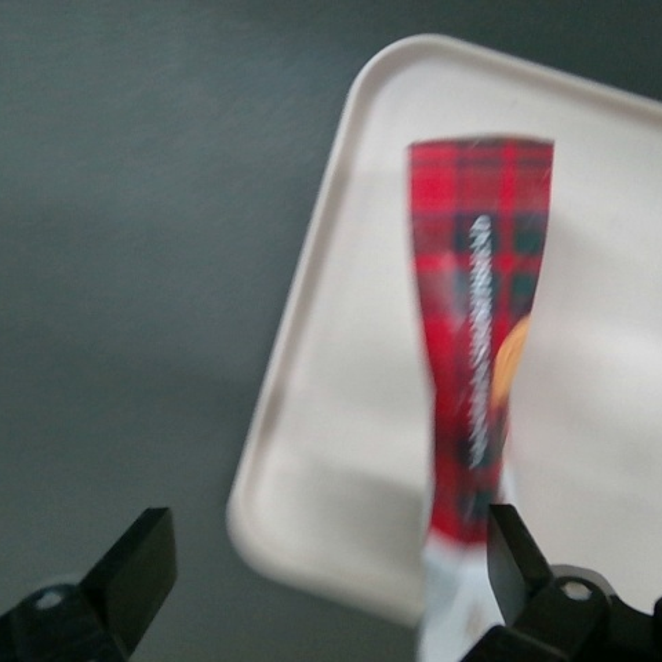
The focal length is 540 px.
**aligned with the tartan red cookie box at 480,333 within 3 cm? Yes or no?**
No

